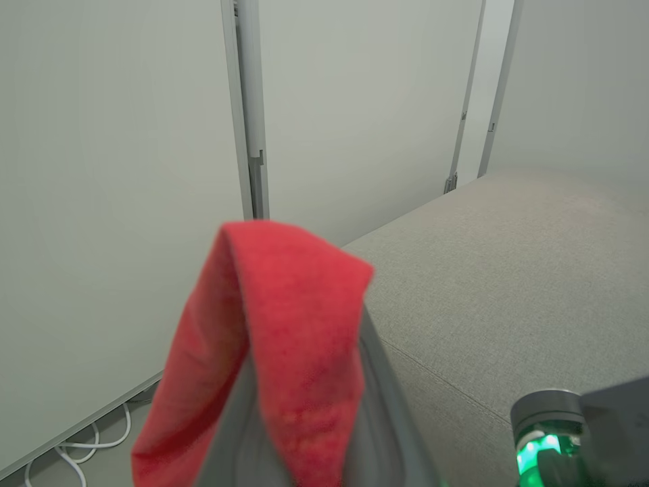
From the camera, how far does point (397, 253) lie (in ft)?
1.99

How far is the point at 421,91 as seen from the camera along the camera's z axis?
1.10m

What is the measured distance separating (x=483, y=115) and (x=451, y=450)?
4.403 ft

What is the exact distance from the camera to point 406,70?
1.00 meters

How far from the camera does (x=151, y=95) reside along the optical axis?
52.5 centimetres

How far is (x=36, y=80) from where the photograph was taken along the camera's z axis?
41.3 cm

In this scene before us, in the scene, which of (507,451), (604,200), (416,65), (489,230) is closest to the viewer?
(507,451)

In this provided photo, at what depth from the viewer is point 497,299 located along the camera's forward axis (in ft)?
1.59

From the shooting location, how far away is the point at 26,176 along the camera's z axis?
44.2 cm

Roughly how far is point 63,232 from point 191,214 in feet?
0.70

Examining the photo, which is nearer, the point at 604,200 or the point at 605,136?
the point at 604,200

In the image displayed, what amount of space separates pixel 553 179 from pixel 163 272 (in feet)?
3.66

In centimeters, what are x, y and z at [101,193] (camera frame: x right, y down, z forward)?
(-35.8, -8.1, 51.9)

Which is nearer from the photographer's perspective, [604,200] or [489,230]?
[489,230]

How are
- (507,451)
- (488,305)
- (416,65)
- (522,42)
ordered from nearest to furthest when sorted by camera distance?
(507,451)
(488,305)
(416,65)
(522,42)

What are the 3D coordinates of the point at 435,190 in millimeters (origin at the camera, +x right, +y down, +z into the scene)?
(491, -237, 1456)

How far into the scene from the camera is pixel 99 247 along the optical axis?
0.55 meters

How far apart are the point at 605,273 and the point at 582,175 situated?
28.53 inches

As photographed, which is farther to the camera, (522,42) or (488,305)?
(522,42)

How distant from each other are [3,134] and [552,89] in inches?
58.80

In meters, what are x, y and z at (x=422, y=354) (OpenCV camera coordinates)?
(0.127, 0.143, 0.429)

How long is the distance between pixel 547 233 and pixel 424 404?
0.46 metres

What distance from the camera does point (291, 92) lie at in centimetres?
72.2
